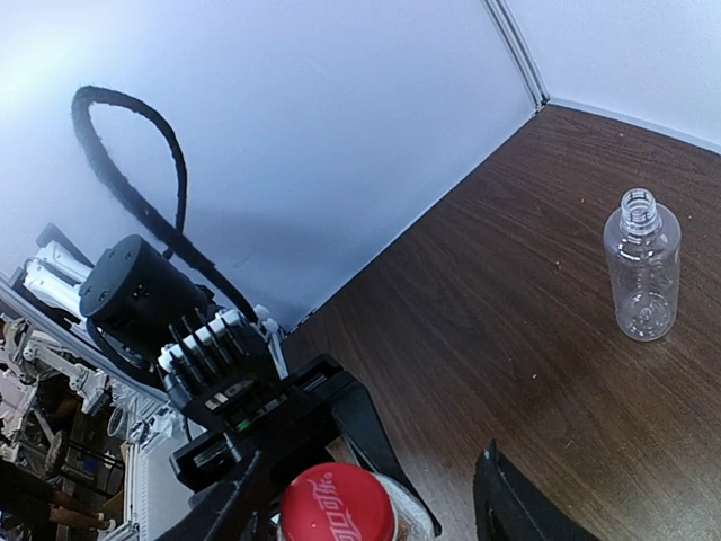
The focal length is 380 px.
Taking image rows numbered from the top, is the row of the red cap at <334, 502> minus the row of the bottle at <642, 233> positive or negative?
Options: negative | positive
positive
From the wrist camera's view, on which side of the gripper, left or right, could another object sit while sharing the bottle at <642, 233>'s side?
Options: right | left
right
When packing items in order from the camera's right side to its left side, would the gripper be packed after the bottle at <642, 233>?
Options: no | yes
yes
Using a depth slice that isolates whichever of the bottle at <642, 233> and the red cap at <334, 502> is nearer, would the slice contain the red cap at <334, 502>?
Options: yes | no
yes
